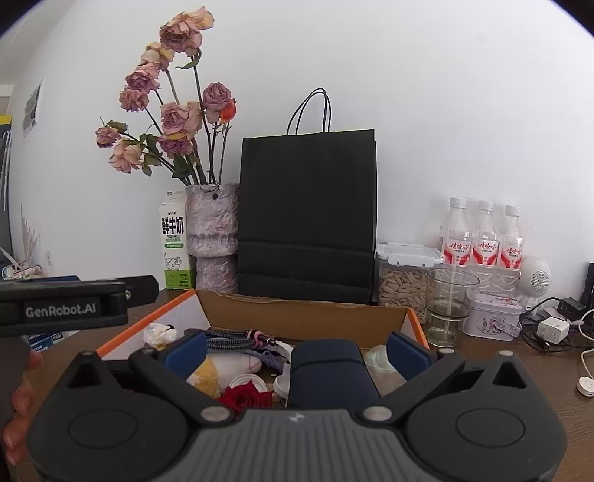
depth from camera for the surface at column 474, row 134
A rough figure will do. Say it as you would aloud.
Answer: Forty-two centimetres
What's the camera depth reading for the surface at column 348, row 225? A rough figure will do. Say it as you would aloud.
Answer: Forty-four centimetres
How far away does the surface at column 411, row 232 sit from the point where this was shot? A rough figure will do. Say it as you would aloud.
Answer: Fifty-two centimetres
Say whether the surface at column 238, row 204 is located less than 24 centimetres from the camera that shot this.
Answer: No
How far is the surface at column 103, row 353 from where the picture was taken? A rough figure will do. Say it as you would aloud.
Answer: Twenty-three centimetres
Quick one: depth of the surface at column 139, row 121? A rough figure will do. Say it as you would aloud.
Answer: Sixty-six centimetres
